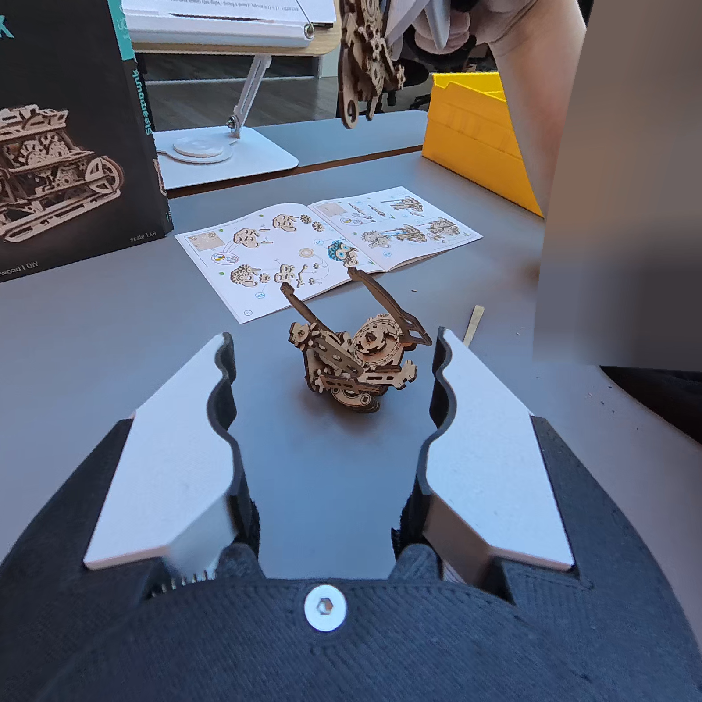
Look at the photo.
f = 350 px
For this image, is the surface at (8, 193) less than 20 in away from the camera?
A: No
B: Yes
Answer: B
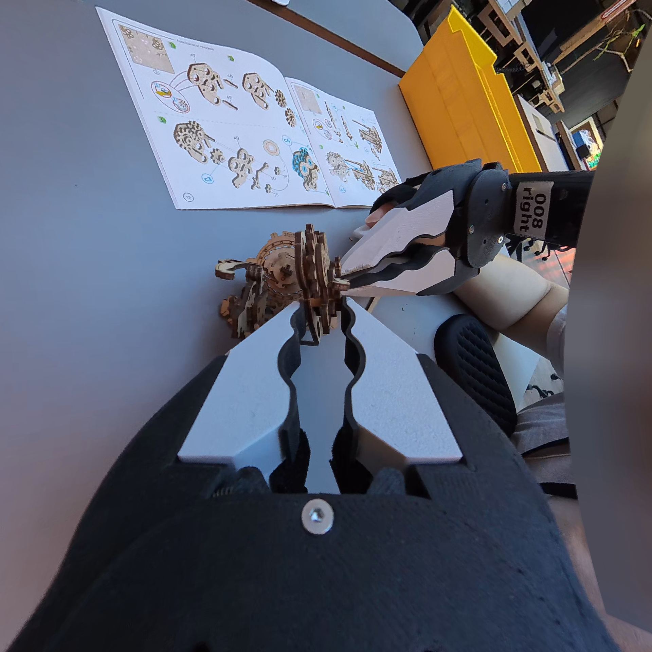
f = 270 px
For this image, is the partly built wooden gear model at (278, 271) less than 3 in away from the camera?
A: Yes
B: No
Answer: B
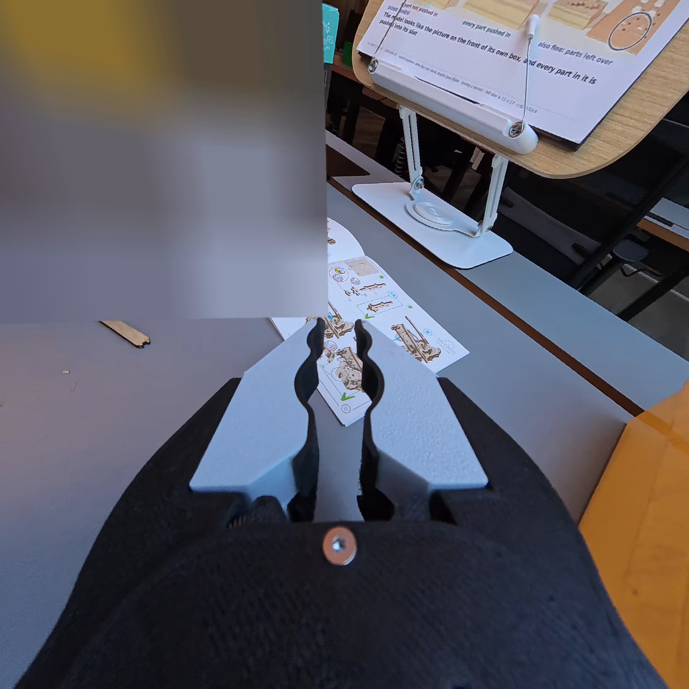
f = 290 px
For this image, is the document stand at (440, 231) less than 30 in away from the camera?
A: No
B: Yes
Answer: B
